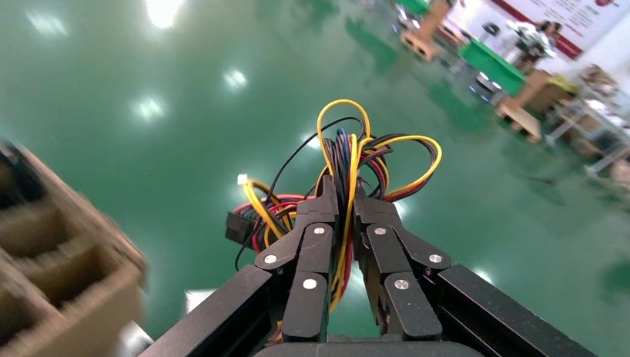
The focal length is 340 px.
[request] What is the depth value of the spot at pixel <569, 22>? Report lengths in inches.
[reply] Around 253.3 inches.
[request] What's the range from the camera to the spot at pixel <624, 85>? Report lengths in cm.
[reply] The depth is 635.8 centimetres.
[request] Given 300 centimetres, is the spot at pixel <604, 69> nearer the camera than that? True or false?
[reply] False.
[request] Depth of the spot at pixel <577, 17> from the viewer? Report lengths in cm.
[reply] Its depth is about 635.8 centimetres.
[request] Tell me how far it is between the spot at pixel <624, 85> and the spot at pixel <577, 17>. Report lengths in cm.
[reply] It's about 160.1 centimetres.
